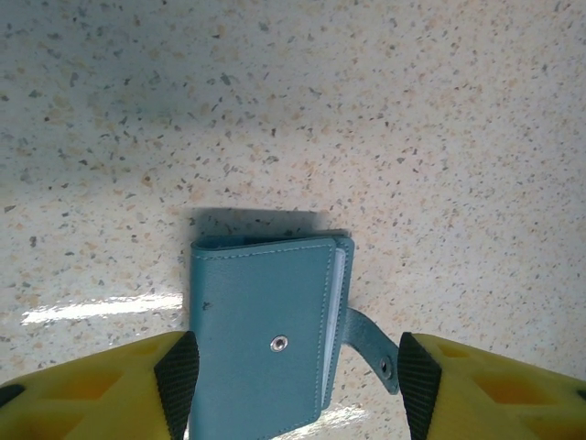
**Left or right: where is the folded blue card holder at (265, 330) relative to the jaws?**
left

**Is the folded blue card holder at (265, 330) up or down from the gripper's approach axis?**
down

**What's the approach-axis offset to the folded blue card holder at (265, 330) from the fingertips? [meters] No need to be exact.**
0.05 m

